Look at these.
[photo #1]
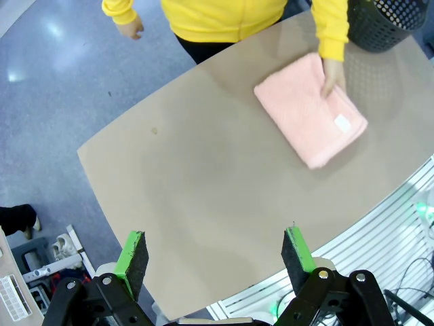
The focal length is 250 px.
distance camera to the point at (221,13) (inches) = 20.8
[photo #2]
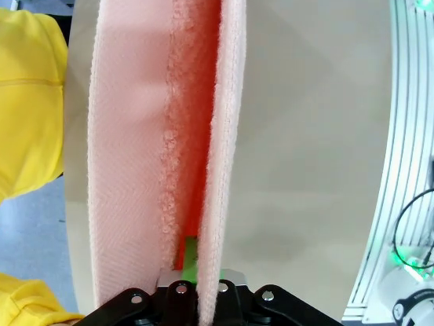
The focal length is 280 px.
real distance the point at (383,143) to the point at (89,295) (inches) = 26.9
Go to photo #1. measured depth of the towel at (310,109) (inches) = 22.2
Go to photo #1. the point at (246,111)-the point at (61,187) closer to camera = point at (246,111)
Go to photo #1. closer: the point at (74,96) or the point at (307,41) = point at (307,41)
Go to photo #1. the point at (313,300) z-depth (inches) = 3.2
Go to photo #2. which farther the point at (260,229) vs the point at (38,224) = point at (38,224)
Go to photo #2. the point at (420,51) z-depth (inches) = 20.5
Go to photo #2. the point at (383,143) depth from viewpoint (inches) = 17.2
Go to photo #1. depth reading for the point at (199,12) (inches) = 20.4
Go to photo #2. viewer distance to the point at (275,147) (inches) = 18.2
